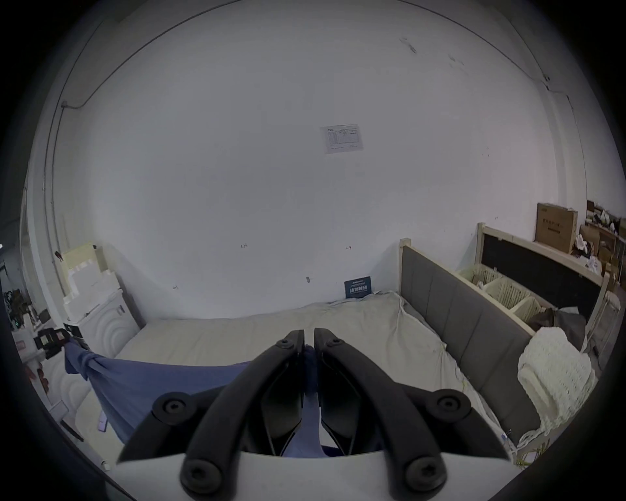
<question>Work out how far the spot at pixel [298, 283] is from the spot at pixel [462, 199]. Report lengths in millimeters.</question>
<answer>1326 millimeters</answer>
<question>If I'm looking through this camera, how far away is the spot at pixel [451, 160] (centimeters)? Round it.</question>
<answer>95 centimeters</answer>
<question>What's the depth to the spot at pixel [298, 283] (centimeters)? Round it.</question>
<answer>114 centimeters</answer>
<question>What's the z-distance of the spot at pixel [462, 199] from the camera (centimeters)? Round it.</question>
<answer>104 centimeters</answer>
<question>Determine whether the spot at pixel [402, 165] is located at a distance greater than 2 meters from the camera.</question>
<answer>no</answer>
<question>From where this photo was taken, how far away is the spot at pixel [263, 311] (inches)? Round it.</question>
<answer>47 inches</answer>
